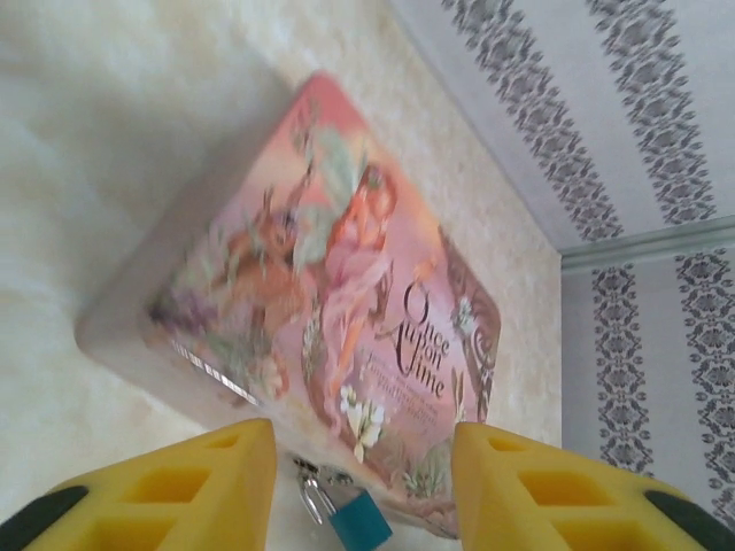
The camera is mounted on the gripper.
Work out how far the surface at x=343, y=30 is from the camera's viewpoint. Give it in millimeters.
421 millimeters
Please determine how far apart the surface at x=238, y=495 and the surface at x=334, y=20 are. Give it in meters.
0.438 meters
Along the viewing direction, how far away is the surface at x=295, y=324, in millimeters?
202 millimeters
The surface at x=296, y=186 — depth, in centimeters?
21.7 centimeters
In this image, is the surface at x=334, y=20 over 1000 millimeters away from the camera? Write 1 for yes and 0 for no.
0
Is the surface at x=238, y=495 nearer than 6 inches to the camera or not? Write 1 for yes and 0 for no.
1
